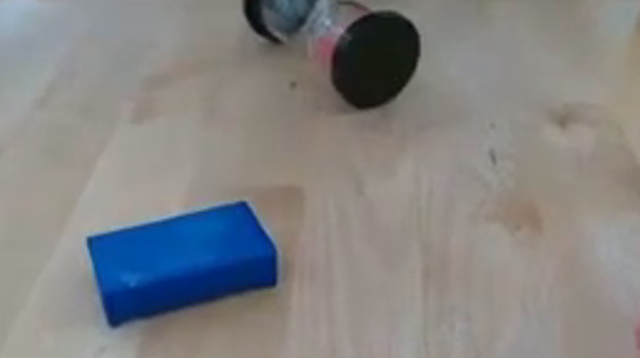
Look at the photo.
The blue block sits 28 centimetres from the camera.
